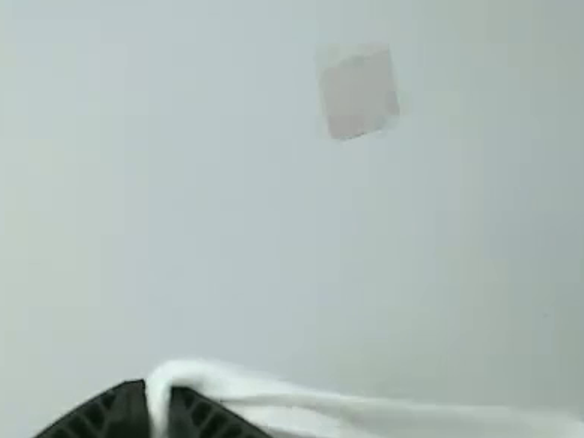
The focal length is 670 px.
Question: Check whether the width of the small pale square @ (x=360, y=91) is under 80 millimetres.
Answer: Yes.

